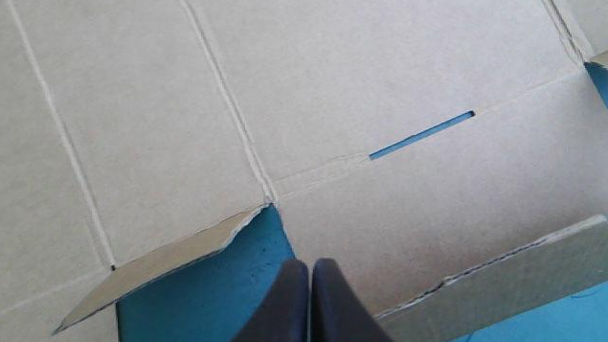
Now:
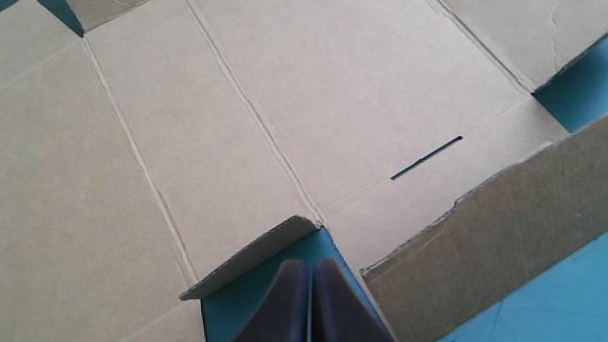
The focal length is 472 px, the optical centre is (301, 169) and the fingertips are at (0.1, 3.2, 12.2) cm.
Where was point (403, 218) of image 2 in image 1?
[375, 212]
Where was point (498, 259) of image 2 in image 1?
[481, 312]
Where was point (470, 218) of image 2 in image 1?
[459, 294]
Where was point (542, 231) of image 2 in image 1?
[547, 287]
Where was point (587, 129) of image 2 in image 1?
out of view
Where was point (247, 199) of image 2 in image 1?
[179, 153]
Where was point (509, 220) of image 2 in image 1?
[511, 287]
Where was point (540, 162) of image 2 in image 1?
[578, 239]
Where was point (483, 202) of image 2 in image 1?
[481, 280]
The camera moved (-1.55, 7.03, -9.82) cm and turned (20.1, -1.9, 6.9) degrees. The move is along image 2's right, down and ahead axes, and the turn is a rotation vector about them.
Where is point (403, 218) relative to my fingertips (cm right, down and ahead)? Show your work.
Match in image 1: (375, 212)
Lens distortion: small
With the camera's turn undone = (375, 212) rotated by (-20.1, 1.9, -6.9) degrees = (415, 381)
Shift in y = 381 - 218 = 163 px
Pixels from centre = 381 - 169 = 212 px
Depth = (focal length · move down - pixels from centre · move ahead) / shift = (472 · 7.03 - 212 · (-9.82)) / 163 = (3318.16 - (-2081.84)) / 163 = 5400 / 163 = 33.1 cm
Right of the camera = (x - centre x) · depth / focal length = (403 - 301) · 33.1 / 472 = 7.2 cm
Down from the camera = (y - centre y) · depth / focal length = (218 - 169) · 33.1 / 472 = 3.4 cm
Offset = (right, down, depth) - fingertips = (7.2, 3.4, 33.1) - (0.1, 3.2, 12.2) = (7.1, 0.2, 20.9) cm
Would closing now pinch that exact spot? no
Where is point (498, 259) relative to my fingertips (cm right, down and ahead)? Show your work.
Match in image 1: (481, 312)
Lens distortion: small
With the camera's turn undone = (481, 312) rotated by (-20.1, 1.9, -6.9) degrees = (566, 497)
Shift in y = 497 - 259 = 238 px
Pixels from centre = 497 - 169 = 328 px
Depth = (focal length · move down - pixels from centre · move ahead) / shift = (472 · 7.03 - 328 · (-9.82)) / 238 = (3318.16 - (-3220.96)) / 238 = 6539.12 / 238 = 27.5 cm
Right of the camera ≈ 11.3 cm
Down from the camera ≈ 5.2 cm
Offset = (right, down, depth) - fingertips = (11.3, 5.2, 27.5) - (0.1, 3.2, 12.2) = (11.2, 2.0, 15.3) cm
Would closing now pinch that exact spot? no
